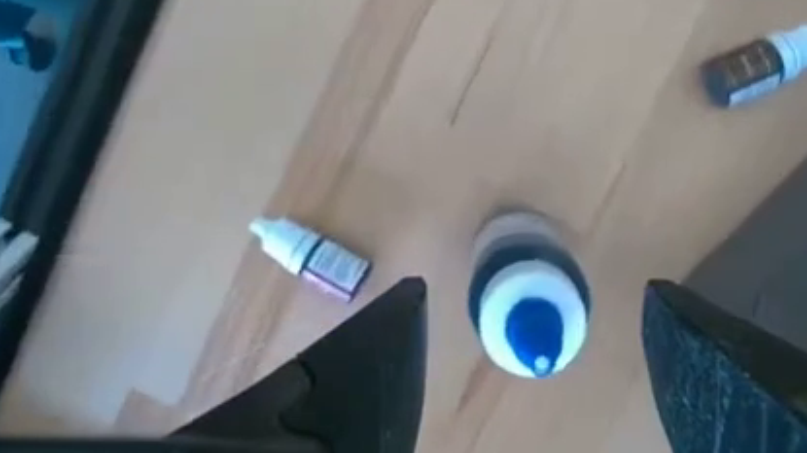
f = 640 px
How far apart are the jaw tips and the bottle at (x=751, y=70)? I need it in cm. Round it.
I'd put it at 16 centimeters.
